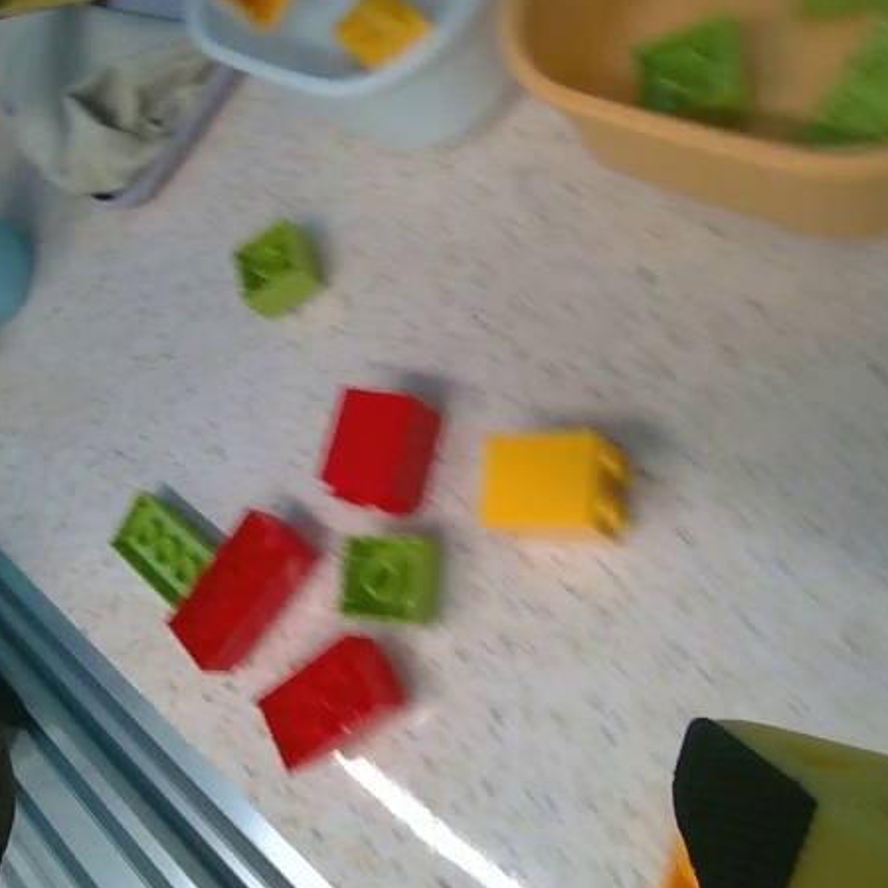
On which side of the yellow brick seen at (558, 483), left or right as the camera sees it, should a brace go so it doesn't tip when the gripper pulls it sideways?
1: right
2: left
2
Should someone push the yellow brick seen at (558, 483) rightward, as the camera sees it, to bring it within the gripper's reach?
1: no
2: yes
1
